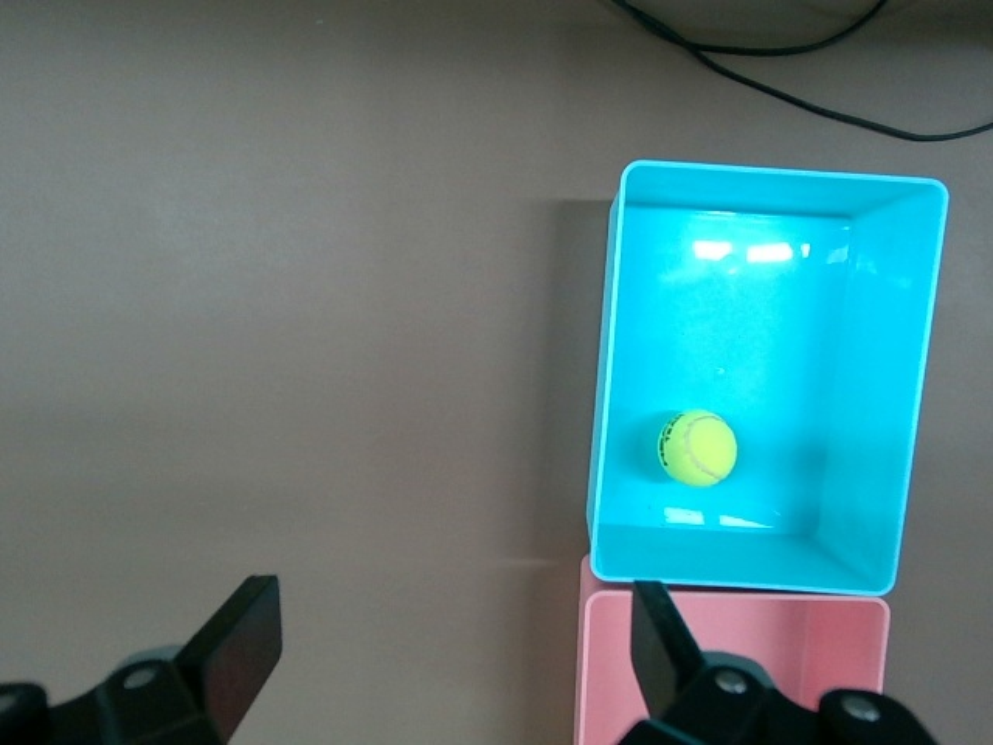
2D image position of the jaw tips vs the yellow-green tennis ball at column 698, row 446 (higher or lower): lower
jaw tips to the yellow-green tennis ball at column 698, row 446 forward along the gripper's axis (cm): 33
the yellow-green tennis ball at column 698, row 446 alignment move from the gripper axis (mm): right 177, down 37
